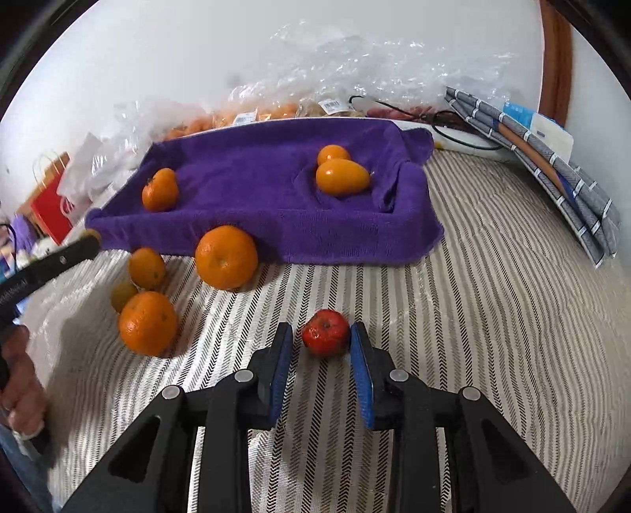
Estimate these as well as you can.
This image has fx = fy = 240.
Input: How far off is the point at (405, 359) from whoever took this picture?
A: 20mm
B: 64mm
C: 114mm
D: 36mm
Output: C
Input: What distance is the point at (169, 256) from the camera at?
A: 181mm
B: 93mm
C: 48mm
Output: A
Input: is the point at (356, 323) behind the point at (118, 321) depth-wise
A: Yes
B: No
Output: B
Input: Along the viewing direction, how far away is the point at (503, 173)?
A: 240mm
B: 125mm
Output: A
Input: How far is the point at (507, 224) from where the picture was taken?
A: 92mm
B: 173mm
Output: B
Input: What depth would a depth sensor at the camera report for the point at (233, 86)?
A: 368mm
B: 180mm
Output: A
